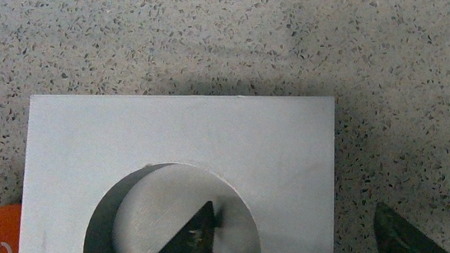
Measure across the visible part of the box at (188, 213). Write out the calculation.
Real size: about 8.8 cm
Edges: (22, 213), (332, 213)
Size in the image = 332 - 22 = 310 px
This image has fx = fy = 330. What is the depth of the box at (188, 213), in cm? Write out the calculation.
Depth = focal length * real size / size in the image = 330 * 8.8 / 310 = 9.4 cm
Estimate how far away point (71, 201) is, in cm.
9.4
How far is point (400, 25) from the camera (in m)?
0.168
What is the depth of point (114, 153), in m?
0.095
